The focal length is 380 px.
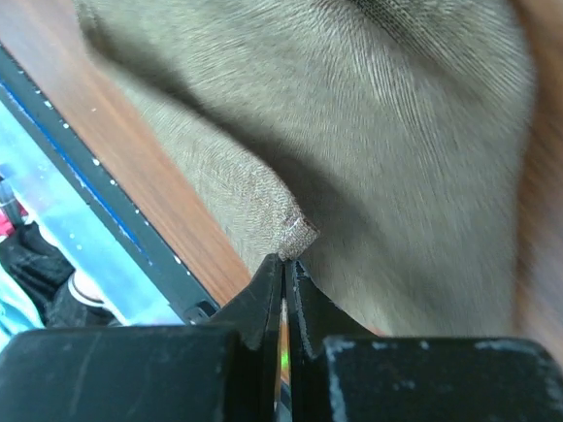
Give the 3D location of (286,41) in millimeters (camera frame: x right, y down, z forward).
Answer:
(2, -58, 131)

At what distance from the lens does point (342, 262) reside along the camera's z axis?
17.0 centimetres

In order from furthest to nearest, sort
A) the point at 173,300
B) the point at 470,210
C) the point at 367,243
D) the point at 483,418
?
the point at 173,300, the point at 367,243, the point at 470,210, the point at 483,418

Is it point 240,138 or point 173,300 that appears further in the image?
point 173,300

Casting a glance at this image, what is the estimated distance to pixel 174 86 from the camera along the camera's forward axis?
0.619ft

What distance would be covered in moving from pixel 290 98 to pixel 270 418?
112mm

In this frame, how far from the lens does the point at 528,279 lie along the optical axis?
123 mm

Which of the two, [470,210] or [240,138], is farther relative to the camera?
[240,138]

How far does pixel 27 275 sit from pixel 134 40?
104.6 centimetres

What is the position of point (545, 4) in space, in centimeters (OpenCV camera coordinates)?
(5.8, -4.5, 8.2)

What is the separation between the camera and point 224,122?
0.175m

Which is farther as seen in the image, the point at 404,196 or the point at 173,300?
the point at 173,300

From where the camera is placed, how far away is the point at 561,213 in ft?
0.342

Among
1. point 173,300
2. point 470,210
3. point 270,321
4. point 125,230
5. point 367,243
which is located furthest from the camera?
point 173,300

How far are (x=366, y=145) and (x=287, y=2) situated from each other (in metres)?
0.053

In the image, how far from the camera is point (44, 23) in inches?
10.18

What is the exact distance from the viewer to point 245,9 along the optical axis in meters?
0.135

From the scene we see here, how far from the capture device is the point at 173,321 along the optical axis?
48.8 centimetres

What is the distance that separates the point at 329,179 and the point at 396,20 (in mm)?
65

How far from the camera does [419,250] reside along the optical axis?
14.3cm

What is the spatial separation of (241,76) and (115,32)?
9.2cm

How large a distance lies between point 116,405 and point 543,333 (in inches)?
5.84

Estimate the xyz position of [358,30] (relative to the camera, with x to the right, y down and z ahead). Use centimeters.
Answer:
(2.3, -5.3, 11.1)
